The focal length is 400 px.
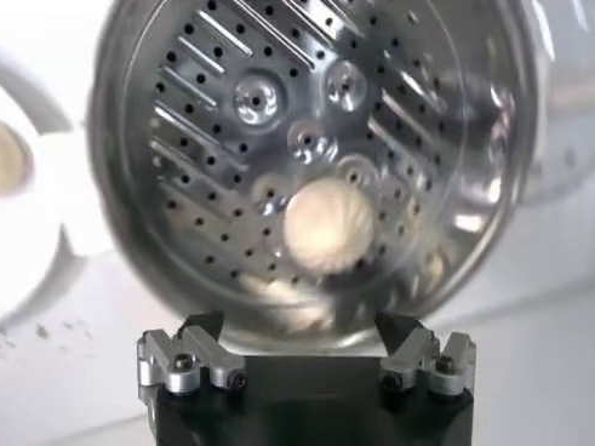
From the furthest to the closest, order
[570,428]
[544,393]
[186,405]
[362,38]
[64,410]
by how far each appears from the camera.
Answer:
[64,410], [544,393], [570,428], [362,38], [186,405]

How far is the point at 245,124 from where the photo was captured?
31.7 centimetres

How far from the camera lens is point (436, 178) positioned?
366 millimetres

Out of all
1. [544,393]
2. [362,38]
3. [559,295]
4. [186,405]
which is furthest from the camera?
[559,295]

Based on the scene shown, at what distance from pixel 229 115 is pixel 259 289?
14.8cm

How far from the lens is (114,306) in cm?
46.9

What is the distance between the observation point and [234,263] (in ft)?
1.126

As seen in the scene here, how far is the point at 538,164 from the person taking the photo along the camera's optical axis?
57.8 centimetres

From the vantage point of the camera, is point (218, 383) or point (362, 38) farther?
point (362, 38)

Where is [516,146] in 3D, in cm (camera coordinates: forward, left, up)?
(30.5, -16.5, 5.8)

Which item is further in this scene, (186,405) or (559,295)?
(559,295)

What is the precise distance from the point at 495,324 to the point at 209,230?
435mm

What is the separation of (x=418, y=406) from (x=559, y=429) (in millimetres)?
369

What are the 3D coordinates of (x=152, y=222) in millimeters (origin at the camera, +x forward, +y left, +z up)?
(305, 114, 0)

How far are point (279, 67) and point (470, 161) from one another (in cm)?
18.2

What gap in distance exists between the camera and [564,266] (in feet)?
2.123

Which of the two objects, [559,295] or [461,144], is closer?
[461,144]

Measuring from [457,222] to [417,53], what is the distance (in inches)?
5.72

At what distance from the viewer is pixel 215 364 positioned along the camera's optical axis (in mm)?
147

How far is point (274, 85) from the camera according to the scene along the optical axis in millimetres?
315

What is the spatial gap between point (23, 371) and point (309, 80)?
0.470 m

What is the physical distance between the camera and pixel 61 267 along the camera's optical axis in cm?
43.9

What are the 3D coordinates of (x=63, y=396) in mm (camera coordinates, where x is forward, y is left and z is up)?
(481, 294, -218)
